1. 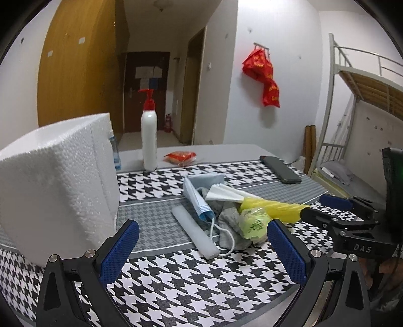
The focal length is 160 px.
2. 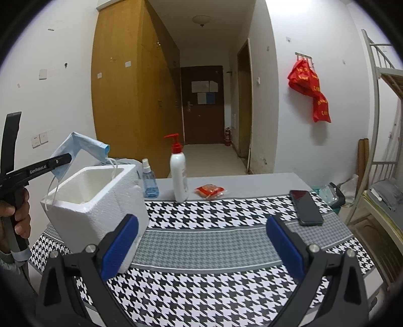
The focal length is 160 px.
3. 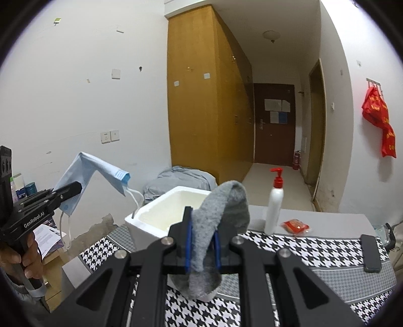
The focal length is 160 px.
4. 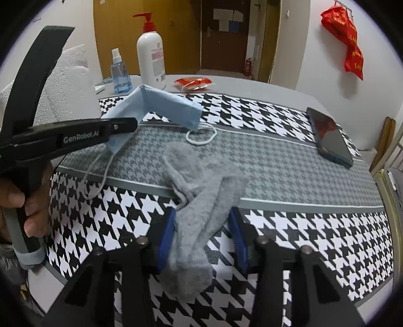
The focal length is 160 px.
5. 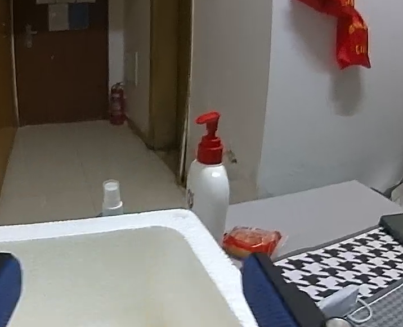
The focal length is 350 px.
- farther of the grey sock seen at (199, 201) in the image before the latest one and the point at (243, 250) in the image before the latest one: The grey sock seen at (199, 201) in the image before the latest one.
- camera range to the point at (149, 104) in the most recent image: 2950 mm.
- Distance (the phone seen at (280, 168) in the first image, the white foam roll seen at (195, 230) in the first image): 343 mm.
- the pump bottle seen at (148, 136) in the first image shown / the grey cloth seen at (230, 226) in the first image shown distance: 259 mm.
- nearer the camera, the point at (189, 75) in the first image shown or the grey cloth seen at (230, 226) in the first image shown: The grey cloth seen at (230, 226) in the first image shown.
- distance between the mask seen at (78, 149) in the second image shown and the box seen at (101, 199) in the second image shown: 129 mm.
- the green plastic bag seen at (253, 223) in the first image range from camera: 172 mm.
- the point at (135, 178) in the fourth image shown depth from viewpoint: 155 mm.
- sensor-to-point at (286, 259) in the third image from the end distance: 54 mm.
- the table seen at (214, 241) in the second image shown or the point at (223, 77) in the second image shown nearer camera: The table seen at (214, 241) in the second image shown.
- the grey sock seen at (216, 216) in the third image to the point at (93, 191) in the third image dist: 1196 mm.
